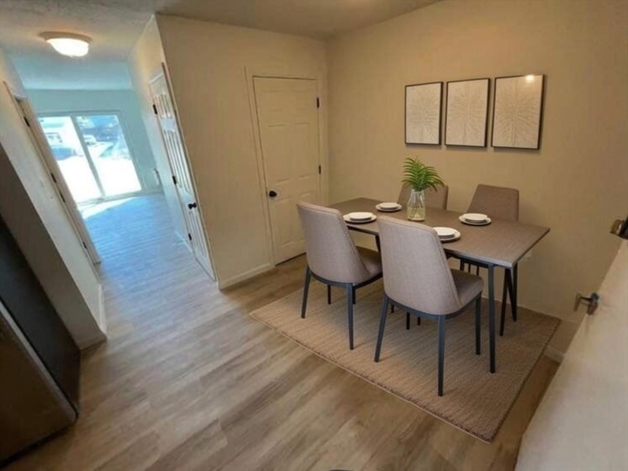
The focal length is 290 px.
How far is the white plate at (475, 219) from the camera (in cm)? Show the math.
Edges: (459, 217), (490, 219)
Physical size ≈ 21.7 cm
Size in pixels = √((490 − 459)² + (219 − 217)²) = 31 px
Depth = focal length × physical size ÷ size in pixels = 290 × 21.7 ÷ 31 = 203.0 cm
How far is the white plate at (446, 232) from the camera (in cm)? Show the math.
Edges: (436, 232), (460, 232)
Physical size ≈ 14.5 cm
Size in pixels = 460 − 436 = 24 px
Depth = focal length × physical size ÷ size in pixels = 290 × 14.5 ÷ 24 = 175.2 cm
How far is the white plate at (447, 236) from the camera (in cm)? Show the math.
Edges: (436, 234), (460, 234)
Physical size ≈ 14.5 cm
Size in pixels = 460 − 436 = 24 px
Depth = focal length × physical size ÷ size in pixels = 290 × 14.5 ÷ 24 = 175.2 cm
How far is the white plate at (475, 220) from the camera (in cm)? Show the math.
Edges: (458, 218), (491, 221)
Physical size ≈ 22.6 cm
Size in pixels = √((491 − 458)² + (221 − 218)²) = 33 px
Depth = focal length × physical size ÷ size in pixels = 290 × 22.6 ÷ 33 = 198.6 cm
